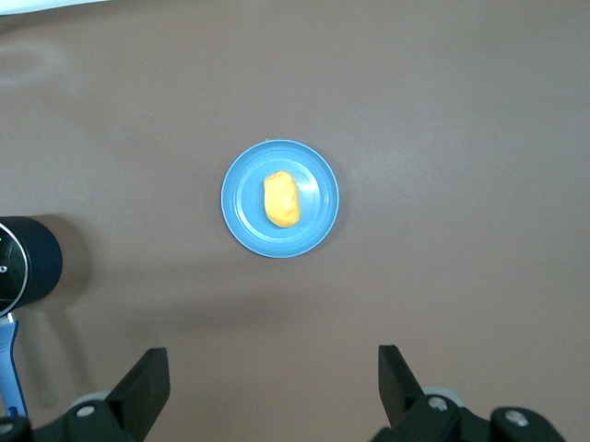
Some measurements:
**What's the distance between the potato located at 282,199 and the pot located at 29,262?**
Roughly 41.2 centimeters.

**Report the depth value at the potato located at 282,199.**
I'd say 57.4 centimeters.

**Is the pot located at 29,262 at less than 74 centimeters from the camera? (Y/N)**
Y

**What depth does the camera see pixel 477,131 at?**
59.6 centimeters from the camera.

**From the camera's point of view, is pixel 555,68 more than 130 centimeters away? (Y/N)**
N

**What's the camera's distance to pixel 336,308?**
61.9 centimeters, roughly.

